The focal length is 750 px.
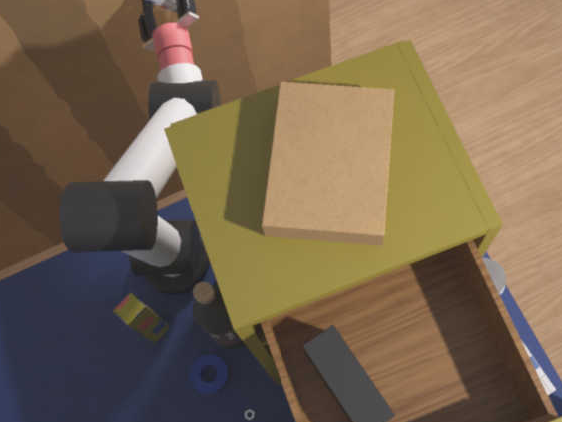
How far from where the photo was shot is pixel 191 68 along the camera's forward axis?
4.284 ft

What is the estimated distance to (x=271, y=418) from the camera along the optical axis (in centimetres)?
135.7

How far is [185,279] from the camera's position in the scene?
1419mm

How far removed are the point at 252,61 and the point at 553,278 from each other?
1.076 meters

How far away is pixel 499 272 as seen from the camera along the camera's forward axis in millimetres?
1270

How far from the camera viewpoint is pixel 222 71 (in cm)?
184.5

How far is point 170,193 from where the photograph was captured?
2.331 meters

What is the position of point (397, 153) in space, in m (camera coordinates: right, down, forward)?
(0.139, -0.069, 0.894)

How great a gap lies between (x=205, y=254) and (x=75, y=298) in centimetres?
26.4

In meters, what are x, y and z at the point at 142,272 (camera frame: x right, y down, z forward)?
(-0.246, 0.110, 1.353)

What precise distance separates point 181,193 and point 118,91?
2.128 ft

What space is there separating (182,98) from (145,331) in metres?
0.411

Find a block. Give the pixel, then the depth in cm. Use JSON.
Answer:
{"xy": [347, 382], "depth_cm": 88.3}

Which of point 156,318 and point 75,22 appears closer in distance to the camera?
point 156,318

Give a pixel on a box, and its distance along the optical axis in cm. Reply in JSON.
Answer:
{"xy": [329, 164], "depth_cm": 85.2}

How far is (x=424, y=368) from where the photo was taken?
3.086 feet

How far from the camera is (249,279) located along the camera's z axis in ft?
2.815

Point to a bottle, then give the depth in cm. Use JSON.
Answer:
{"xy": [214, 315], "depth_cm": 119.8}
